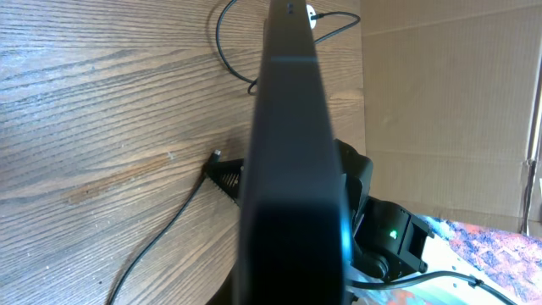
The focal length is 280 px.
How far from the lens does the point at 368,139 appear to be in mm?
943

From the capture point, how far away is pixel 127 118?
322 millimetres

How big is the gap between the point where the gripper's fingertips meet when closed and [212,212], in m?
0.358

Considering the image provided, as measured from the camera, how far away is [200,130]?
405 mm

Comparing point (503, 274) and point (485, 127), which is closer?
point (485, 127)

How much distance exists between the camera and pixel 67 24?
269 millimetres

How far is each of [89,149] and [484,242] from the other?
1.042 m

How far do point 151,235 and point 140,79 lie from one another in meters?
0.197

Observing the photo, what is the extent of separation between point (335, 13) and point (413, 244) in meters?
0.600

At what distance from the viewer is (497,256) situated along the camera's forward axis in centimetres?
82.2

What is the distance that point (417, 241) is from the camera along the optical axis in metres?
0.318

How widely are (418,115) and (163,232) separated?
78.5 centimetres

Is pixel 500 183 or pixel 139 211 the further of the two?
pixel 500 183

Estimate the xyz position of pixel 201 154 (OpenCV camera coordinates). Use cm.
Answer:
(-10.5, 0.2, 41.0)

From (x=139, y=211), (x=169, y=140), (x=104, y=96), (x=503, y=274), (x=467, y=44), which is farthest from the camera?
(x=503, y=274)

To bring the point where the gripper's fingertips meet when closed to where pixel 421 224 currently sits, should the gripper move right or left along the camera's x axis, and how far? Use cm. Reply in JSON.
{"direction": "right", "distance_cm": 18.2}

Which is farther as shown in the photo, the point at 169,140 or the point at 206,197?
the point at 206,197

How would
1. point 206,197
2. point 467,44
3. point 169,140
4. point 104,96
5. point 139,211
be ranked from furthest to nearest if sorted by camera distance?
point 467,44, point 206,197, point 169,140, point 139,211, point 104,96

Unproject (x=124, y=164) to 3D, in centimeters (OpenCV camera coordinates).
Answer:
(-17.3, 1.4, 32.3)

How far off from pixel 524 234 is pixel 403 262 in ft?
2.439

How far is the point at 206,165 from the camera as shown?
0.418 meters

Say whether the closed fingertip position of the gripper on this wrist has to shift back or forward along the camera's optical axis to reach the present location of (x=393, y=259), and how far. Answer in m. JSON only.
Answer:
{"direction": "forward", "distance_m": 0.204}

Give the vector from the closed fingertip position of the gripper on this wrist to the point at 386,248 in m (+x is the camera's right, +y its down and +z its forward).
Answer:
(0.125, 0.070, 0.201)

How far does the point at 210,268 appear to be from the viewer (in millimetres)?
439

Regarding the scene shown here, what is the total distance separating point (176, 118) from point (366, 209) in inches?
10.77

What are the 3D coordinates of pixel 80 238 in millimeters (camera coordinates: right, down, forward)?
(-205, 91, 291)

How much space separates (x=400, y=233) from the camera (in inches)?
12.29
